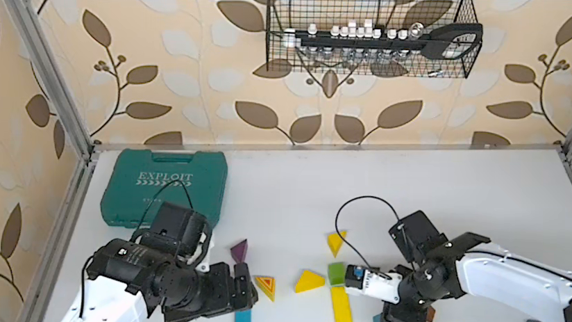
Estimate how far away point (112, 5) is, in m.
0.986
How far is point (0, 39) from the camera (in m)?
0.940
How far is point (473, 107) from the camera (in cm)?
118.1
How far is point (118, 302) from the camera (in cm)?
50.6
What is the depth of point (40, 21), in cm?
101.8
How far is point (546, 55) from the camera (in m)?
1.071
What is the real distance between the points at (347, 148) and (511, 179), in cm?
39.3
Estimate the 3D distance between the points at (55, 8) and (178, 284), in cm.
70.1
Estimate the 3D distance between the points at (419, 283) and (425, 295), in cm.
2.4
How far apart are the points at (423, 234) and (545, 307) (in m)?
0.239
